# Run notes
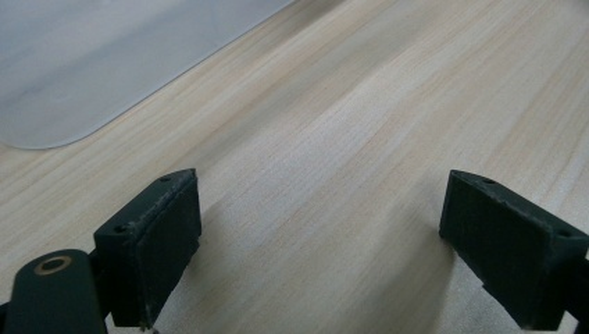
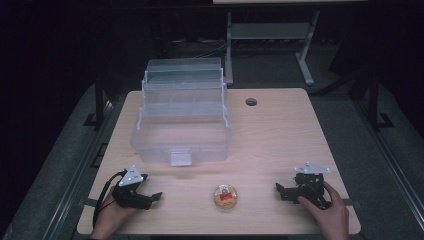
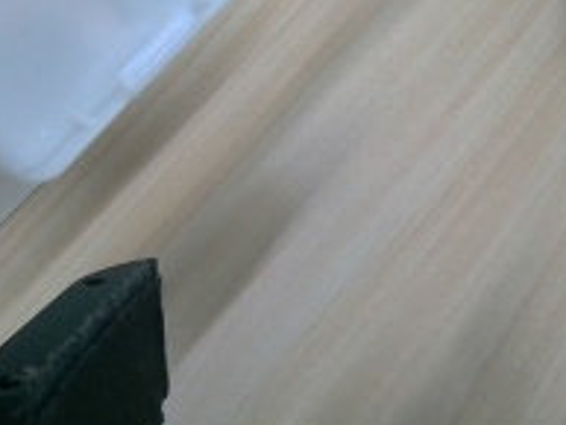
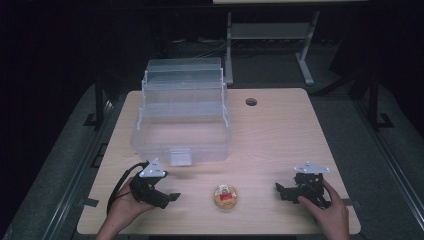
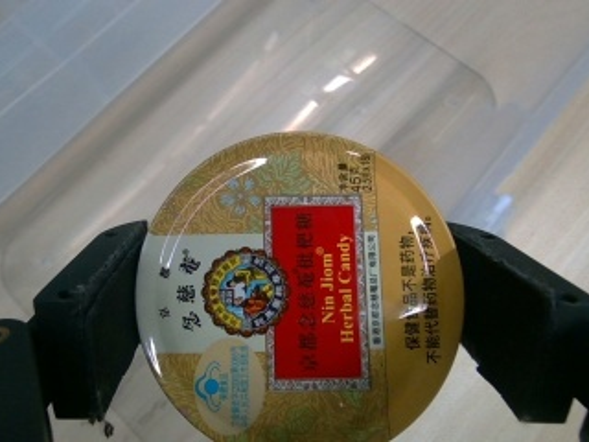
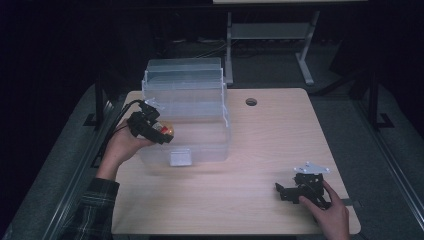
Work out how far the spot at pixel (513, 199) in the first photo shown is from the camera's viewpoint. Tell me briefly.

Roughly 7 centimeters.

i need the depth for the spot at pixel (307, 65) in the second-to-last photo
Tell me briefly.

Roughly 27 centimeters.

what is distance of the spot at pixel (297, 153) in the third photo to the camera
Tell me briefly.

Somewhere near 18 centimeters.

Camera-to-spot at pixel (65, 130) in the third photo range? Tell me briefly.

Somewhere near 12 centimeters.

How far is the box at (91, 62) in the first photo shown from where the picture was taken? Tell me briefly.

14 centimeters, roughly.

